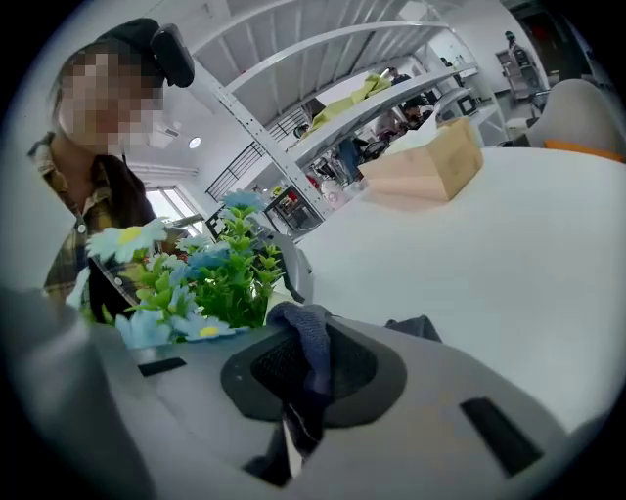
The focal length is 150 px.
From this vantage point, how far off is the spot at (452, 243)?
12.1cm
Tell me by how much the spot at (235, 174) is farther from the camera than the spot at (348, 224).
563.5cm
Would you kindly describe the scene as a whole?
This is a fisheye view of a bright indoor workspace with a white table, a chair and metal shelving holding assorted items. A person in a plaid shirt and dark headgear stands on the left, near some flowers with green leaves. In the foreground, a grey device has dark fabric at its centre.
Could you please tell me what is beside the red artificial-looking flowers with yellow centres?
The flowers with yellow centres are actually light blue, not red, and a person in a plaid shirt is beside them.
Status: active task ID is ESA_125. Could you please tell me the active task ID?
The active task ID is ESA_125.
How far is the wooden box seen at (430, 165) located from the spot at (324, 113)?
81.2cm
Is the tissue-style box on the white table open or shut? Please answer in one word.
Open
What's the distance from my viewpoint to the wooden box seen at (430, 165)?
14.2cm
